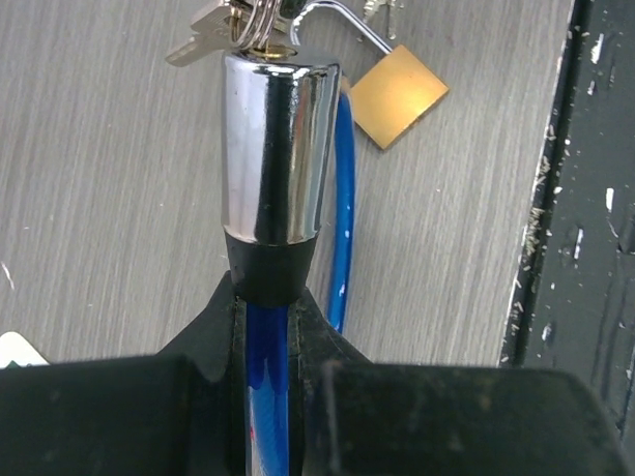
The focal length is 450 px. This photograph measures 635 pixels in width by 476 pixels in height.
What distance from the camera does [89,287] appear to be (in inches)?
13.16

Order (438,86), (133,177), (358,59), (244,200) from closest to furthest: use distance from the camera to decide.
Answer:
(244,200) < (438,86) < (358,59) < (133,177)

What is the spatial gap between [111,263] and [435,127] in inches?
10.07

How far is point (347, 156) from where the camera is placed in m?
0.30

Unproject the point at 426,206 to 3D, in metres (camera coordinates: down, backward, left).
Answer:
(-0.021, -0.303, -0.071)

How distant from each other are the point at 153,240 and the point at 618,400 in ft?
1.06

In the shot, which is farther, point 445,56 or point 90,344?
point 90,344

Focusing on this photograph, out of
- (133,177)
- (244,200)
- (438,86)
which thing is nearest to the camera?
(244,200)

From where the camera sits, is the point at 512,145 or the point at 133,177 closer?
the point at 512,145

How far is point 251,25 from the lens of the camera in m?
0.09

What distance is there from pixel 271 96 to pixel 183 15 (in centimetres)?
29.9

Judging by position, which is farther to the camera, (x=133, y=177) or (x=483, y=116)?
(x=133, y=177)

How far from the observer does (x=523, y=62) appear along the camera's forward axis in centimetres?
29.8

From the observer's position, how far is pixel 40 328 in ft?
1.11

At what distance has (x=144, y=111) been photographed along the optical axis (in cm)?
33.4

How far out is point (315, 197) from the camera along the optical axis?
0.338ft

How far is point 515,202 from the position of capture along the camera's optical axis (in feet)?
0.97

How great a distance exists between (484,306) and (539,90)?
14.3 cm

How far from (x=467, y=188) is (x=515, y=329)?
95mm

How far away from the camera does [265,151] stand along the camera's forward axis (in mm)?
92

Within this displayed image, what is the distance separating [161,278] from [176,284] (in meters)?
0.01

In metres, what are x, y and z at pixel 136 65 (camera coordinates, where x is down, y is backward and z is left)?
(-0.134, -0.336, 0.141)

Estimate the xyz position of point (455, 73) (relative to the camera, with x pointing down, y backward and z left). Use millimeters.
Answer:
(-109, -304, -91)
